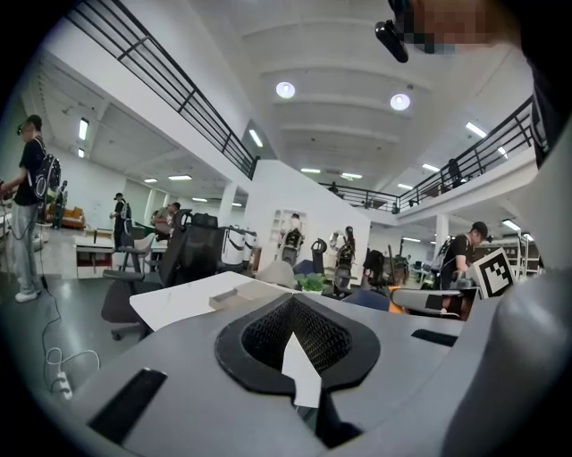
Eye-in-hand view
Query: Of the surface at (219, 165) and the surface at (184, 275), which one is farther from the camera? Answer in JSON.
Result: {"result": "surface at (219, 165)"}
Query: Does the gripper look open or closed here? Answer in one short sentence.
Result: The gripper looks open.
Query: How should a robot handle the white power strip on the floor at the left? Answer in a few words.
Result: Lift it gently, without tugging the cables.
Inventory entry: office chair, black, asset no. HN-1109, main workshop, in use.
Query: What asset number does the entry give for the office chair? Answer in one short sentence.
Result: The asset number given for the office chair is HN-1109.
Query: distance from camera to the box at pixel (234, 294)? Use m. Answer in JSON.
Result: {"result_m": 0.59}
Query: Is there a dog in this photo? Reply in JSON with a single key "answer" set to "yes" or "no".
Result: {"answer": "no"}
